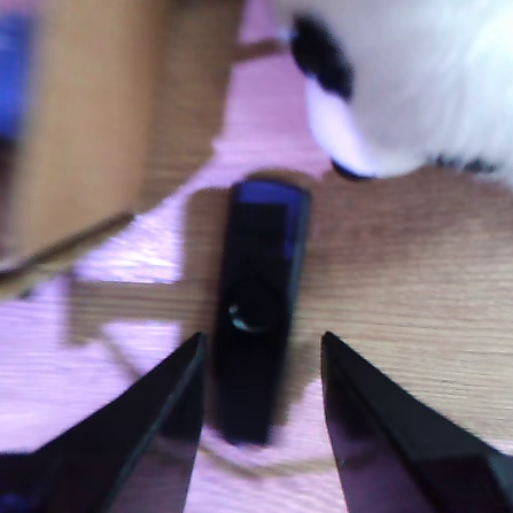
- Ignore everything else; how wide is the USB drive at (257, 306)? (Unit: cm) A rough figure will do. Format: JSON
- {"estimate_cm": 2}
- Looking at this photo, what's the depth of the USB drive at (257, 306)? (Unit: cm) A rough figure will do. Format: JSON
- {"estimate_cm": 13}
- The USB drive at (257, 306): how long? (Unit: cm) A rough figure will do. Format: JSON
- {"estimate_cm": 7}
